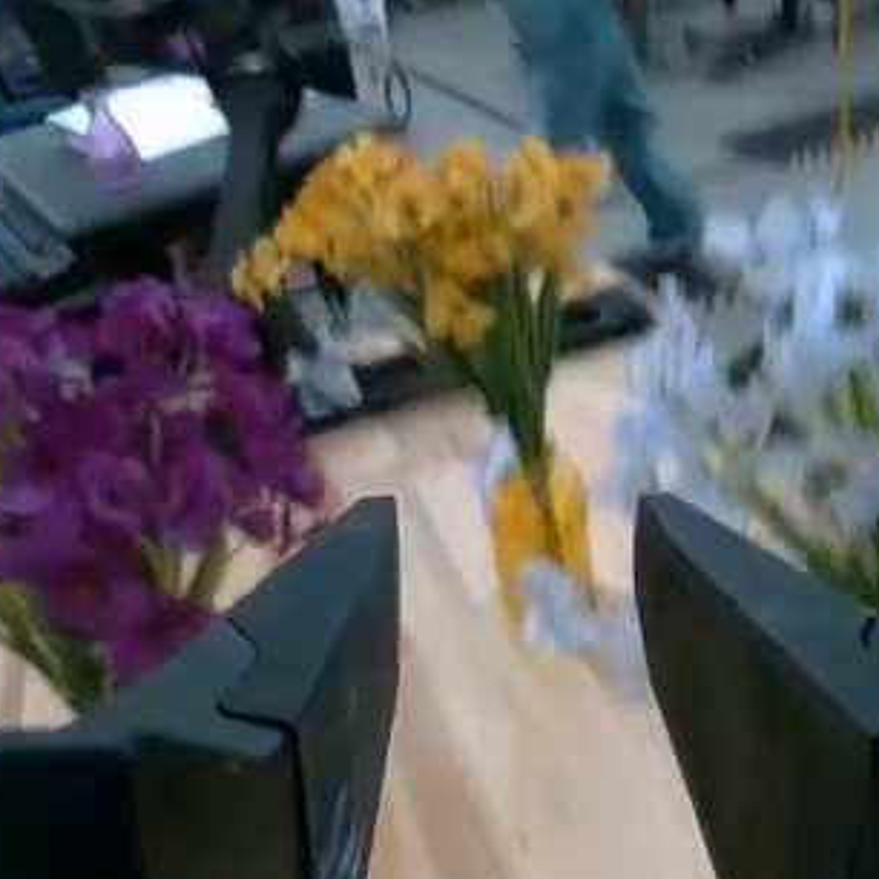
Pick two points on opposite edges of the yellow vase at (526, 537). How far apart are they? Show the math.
True size ≈ 6.3 cm
Endpoints: (492, 540), (587, 533)
Size in pixels = √((587 − 492)² + (540 − 533)²) = 95 px
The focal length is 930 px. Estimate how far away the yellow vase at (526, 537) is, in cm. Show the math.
Distance = focal length × true size ÷ size in pixels = 930 × 6.3 ÷ 95 = 61.7 cm
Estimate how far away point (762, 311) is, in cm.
26.9
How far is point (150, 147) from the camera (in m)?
1.22
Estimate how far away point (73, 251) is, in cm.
113.5
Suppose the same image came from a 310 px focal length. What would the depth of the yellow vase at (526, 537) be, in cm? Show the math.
Distance = focal length × true size ÷ size in pixels = 310 × 6.3 ÷ 95 = 20.6 cm
